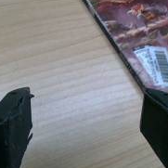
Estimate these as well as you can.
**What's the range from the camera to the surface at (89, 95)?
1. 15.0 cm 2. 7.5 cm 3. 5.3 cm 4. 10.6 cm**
1. 15.0 cm

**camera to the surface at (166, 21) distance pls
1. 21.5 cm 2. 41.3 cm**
1. 21.5 cm

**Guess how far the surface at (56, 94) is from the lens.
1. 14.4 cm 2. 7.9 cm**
1. 14.4 cm

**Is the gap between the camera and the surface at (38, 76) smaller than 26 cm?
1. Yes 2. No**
1. Yes

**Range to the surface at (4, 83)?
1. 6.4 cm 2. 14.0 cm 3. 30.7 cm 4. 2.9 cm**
2. 14.0 cm

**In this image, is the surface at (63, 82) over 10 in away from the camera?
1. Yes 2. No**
2. No

